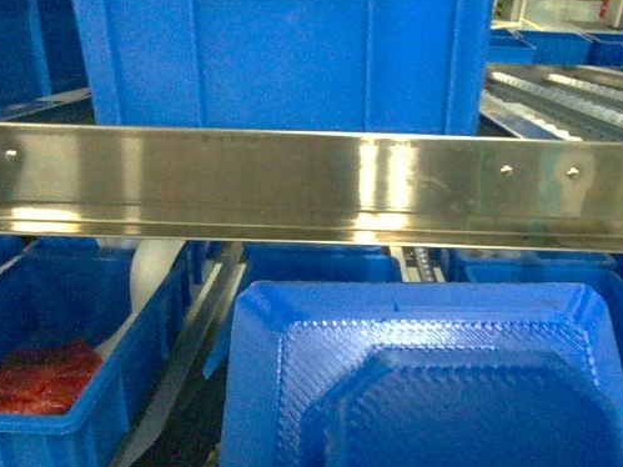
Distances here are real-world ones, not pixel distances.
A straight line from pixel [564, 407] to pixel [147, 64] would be 40.6 centimeters long.
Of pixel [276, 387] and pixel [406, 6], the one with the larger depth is pixel [406, 6].
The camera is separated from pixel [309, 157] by 38.2 centimeters.
